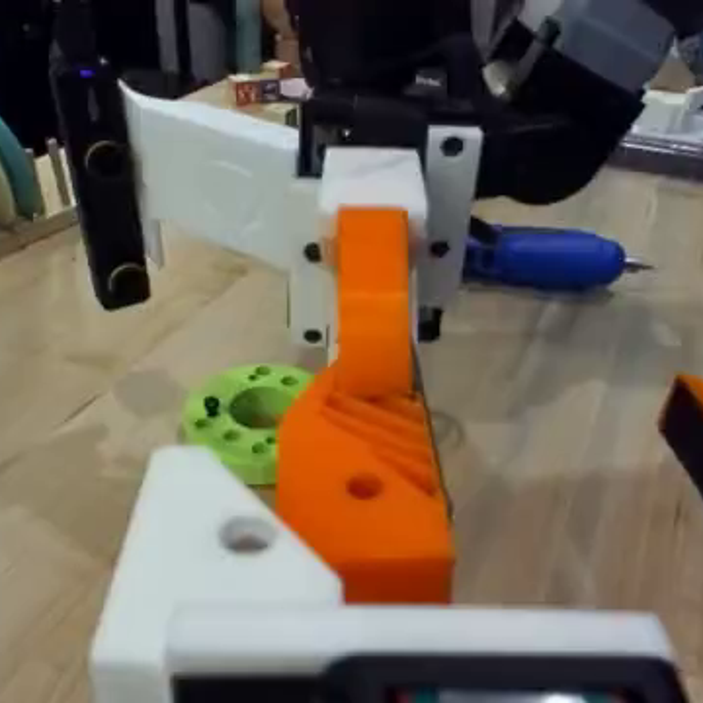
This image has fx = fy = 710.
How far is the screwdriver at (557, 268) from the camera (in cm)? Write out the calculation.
Physical size ≈ 4.9 cm
Endpoints: (555, 292), (561, 230)
Size in pixels = √((561 − 555)² + (292 − 230)²) = 62 px
Depth = focal length × physical size / size in pixels = 710 × 4.9 / 62 = 56.1 cm
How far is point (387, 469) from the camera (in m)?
0.149
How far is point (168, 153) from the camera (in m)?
0.302
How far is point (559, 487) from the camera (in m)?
0.398
